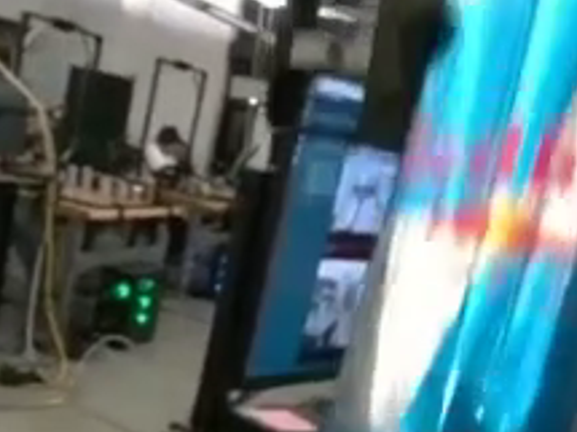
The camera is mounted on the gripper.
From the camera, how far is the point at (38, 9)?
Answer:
5646 millimeters.
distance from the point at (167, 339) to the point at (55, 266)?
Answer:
1095 millimeters.
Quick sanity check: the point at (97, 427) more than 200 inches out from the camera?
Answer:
No.
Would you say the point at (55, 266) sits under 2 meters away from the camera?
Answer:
No.
